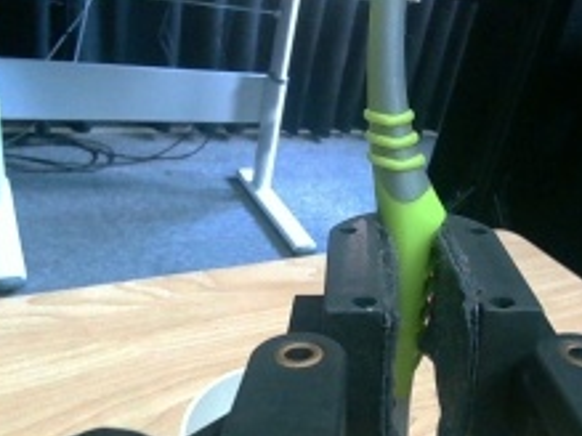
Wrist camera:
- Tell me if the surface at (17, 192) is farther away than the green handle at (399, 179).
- yes
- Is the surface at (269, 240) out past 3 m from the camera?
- no
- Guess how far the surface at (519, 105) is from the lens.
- 1.279 m
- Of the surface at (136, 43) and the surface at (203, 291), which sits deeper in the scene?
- the surface at (136, 43)
